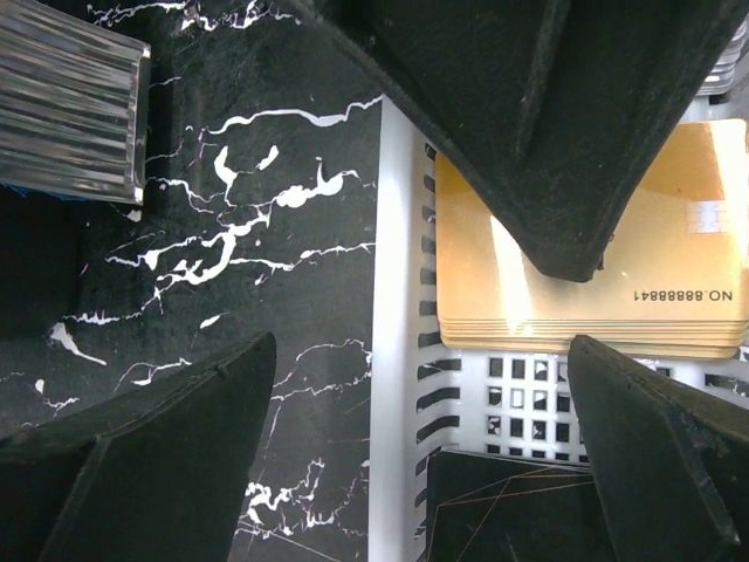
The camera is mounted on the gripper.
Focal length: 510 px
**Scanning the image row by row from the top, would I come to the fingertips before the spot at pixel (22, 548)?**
Yes

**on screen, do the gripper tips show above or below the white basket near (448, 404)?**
Above

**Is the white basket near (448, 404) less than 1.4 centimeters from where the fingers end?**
No

